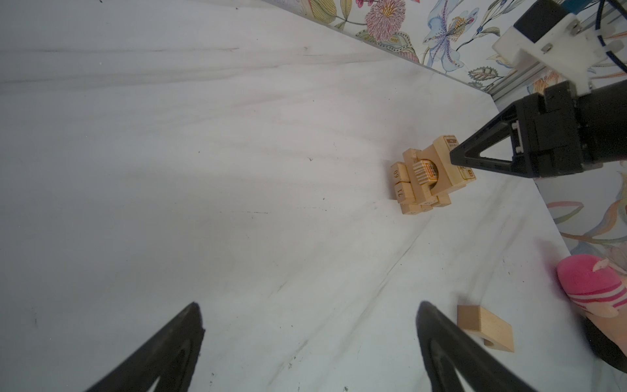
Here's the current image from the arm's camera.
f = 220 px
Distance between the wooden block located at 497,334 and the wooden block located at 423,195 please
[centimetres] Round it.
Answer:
About 18 centimetres.
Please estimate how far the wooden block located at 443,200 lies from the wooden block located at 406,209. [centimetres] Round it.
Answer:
About 5 centimetres.
